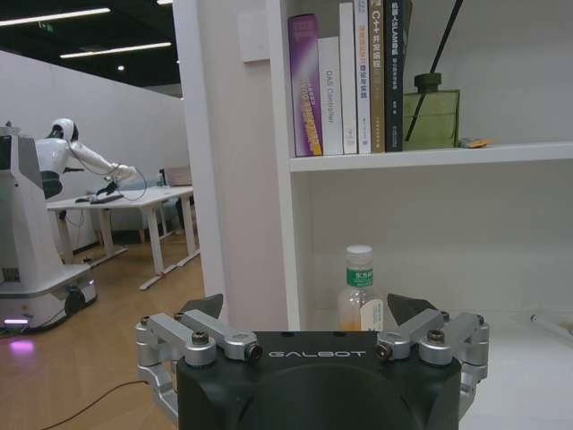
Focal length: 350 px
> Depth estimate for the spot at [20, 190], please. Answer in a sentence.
Relative to the camera, the spot at [20, 190] sits at a depth of 2.19 m.
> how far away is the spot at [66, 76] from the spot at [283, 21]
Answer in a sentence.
The spot at [66, 76] lies at a distance from the spot at [283, 21] of about 4.49 m.
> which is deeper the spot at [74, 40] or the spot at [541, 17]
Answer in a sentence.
Between the spot at [541, 17] and the spot at [74, 40], the one that lies farther from the camera is the spot at [74, 40].
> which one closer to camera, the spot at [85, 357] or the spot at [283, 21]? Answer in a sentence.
Of the spot at [85, 357] and the spot at [283, 21], the lower depth value goes to the spot at [283, 21].
